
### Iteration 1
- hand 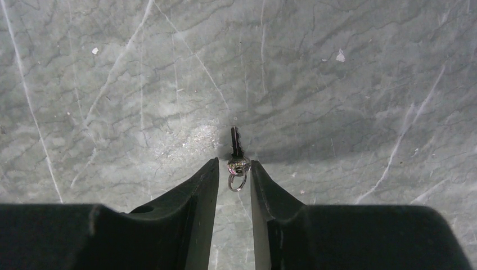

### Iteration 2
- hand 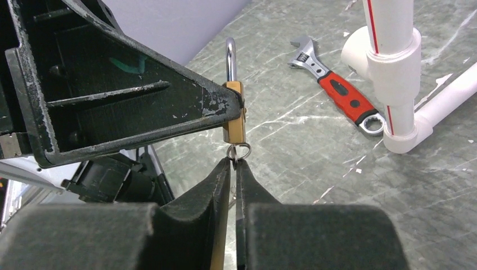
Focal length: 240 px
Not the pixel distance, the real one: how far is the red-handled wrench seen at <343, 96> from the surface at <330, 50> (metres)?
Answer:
approx. 0.12 m
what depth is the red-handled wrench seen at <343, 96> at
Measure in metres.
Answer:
approx. 0.36 m
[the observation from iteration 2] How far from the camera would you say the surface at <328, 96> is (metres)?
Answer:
approx. 0.39 m
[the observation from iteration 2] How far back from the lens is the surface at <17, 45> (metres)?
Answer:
approx. 0.10 m
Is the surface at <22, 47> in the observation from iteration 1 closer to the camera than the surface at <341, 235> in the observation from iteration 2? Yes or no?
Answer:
no
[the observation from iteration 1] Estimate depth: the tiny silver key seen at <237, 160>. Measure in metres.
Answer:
approx. 0.16 m
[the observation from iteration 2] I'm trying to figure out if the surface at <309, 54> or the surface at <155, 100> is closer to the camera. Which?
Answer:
the surface at <155, 100>
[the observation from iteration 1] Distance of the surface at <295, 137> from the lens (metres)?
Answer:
approx. 0.15 m
